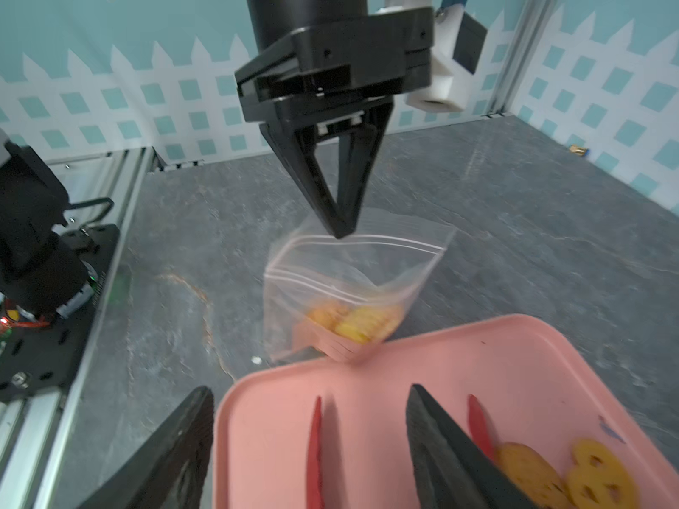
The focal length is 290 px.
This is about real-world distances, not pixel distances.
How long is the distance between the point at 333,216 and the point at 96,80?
49.7 centimetres

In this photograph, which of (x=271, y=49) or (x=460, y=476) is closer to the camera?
(x=460, y=476)

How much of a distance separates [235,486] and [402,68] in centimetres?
25.8

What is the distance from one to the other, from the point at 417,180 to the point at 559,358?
26.9cm

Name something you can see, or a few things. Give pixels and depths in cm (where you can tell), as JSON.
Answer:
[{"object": "tray", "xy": [439, 362], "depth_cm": 26.6}, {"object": "bag", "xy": [351, 281]}]

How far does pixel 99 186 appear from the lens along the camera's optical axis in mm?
408

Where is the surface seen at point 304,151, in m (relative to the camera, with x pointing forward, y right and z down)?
(0.142, -0.019, -0.049)

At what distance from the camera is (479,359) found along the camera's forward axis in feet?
0.886

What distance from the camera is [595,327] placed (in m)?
0.302

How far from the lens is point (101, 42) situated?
14.79 inches

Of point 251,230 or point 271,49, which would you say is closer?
point 271,49

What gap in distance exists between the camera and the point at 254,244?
350 millimetres

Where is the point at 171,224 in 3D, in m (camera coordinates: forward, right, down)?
(0.365, -0.229, -0.038)

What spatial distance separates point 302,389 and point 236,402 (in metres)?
0.055

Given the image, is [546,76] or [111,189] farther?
[546,76]

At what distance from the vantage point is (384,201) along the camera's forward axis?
0.414 meters

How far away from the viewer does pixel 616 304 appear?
321 millimetres

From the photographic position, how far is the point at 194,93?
0.458 m
